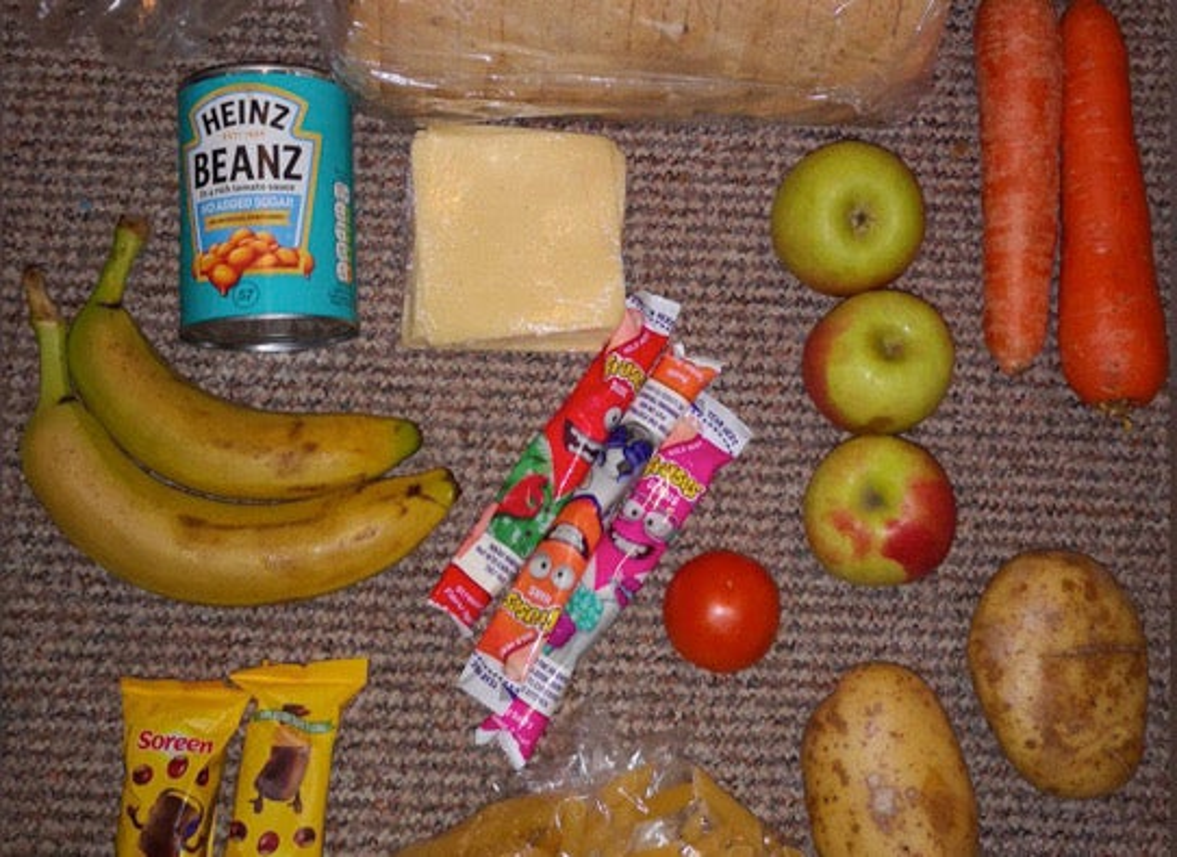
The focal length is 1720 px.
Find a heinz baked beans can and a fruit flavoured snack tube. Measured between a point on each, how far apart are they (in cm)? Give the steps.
Heinz baked beans can: pixel (266, 209), depth ≈ 65.3 cm
Fruit flavoured snack tube: pixel (619, 567), depth ≈ 69.4 cm
Difference in the image plane ≈ 19.4 cm
Depth difference = 69.4 − 65.3 = 4.1 cm
Distance = √(difference in the image plane² + depth difference²) = √(19.4² + 4.1²) = 19.8 cm
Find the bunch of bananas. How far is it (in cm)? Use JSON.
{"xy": [207, 465], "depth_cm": 66.9}
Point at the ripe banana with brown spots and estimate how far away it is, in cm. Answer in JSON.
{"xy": [207, 526], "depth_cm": 66.6}
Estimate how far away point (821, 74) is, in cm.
68.3
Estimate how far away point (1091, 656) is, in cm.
67.8
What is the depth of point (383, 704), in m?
0.706
